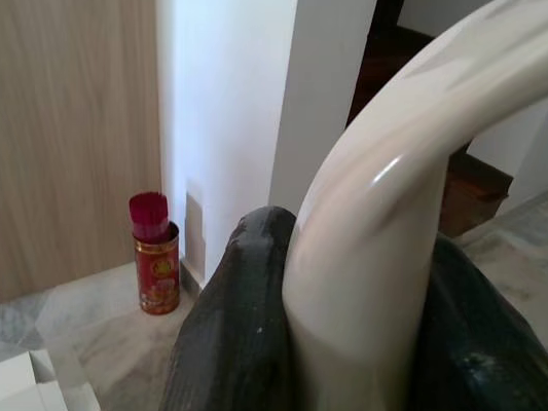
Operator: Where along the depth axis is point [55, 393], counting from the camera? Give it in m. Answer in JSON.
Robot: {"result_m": 0.521}
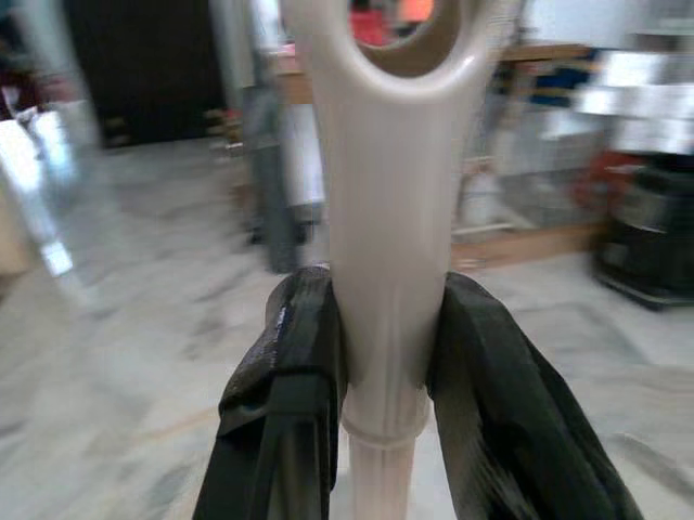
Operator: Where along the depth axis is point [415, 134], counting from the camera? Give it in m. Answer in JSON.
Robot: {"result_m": 0.060}
